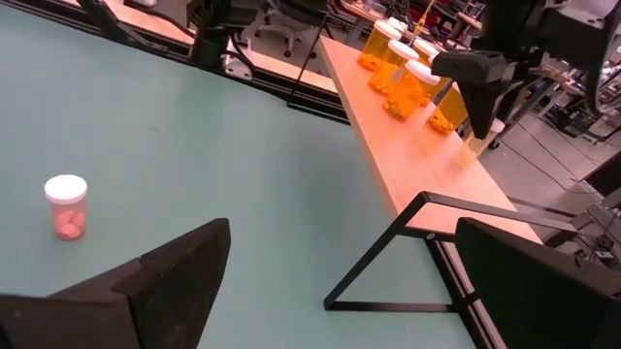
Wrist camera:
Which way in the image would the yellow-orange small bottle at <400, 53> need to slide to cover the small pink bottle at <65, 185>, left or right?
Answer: Left
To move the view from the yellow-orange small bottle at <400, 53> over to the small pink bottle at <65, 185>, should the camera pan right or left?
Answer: Left
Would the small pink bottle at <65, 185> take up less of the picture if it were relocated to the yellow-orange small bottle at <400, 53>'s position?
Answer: Yes
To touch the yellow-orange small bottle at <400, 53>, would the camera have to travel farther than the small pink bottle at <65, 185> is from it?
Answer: Yes
